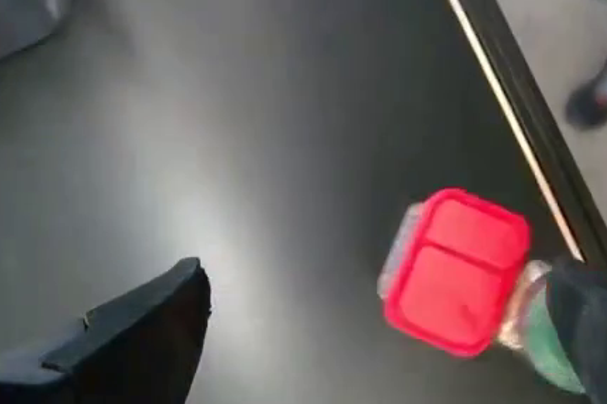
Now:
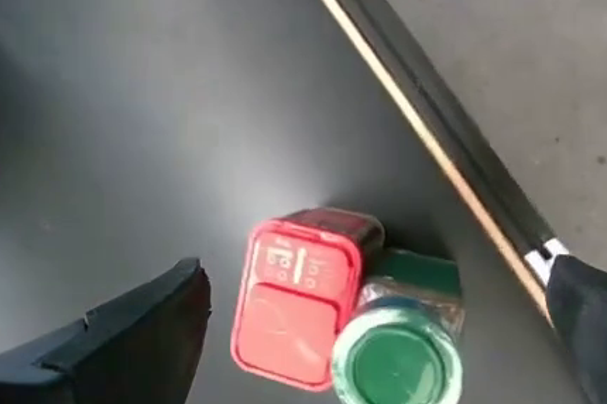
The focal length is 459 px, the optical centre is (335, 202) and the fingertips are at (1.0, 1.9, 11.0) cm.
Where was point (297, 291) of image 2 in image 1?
[463, 256]
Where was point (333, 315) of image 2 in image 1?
[495, 283]
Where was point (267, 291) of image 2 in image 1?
[435, 253]
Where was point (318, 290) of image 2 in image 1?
[483, 257]
